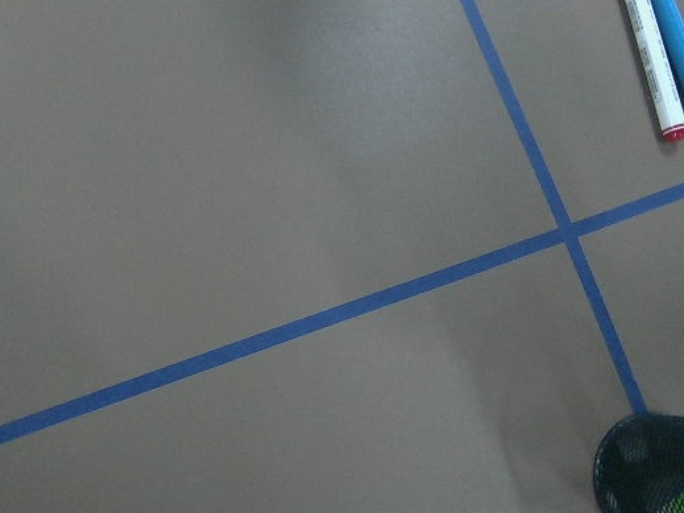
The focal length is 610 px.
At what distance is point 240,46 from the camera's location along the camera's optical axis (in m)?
0.406

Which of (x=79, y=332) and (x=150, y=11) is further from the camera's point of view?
(x=150, y=11)

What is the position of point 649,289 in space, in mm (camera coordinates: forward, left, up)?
(418, -206, -22)

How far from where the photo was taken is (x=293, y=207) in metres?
0.392

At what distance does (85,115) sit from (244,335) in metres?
0.171

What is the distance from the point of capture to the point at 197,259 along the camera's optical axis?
37.7cm

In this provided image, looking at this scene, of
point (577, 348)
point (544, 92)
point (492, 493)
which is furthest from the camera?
point (544, 92)

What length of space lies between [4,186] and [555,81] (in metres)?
0.370

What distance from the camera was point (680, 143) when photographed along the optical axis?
442mm

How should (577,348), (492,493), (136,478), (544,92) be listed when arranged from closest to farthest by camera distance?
(136,478)
(492,493)
(577,348)
(544,92)

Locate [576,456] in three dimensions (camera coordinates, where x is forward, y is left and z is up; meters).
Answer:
(0.390, -0.149, -0.127)

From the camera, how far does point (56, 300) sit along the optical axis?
0.360 m

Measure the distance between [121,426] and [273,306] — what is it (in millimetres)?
113

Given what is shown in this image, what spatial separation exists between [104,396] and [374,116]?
0.805 ft

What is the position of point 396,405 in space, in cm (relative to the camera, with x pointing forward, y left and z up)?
(37.9, -3.3, -9.2)

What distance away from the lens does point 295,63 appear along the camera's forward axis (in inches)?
16.13

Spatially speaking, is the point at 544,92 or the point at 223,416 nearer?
the point at 223,416

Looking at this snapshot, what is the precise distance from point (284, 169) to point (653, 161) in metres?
0.258

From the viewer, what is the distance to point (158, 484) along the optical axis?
1.149 ft

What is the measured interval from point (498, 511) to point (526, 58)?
303mm

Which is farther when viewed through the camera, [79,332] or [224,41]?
[224,41]

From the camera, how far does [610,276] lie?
415 mm

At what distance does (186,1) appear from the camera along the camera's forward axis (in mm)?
406
